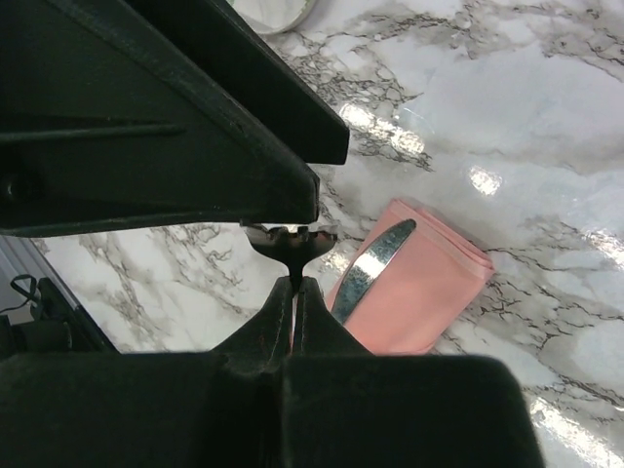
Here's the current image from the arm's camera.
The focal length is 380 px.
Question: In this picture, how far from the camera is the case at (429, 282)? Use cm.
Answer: 27.0 centimeters

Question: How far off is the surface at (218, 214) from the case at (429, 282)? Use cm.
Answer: 20.8 centimeters

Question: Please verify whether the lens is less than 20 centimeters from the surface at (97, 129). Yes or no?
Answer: yes

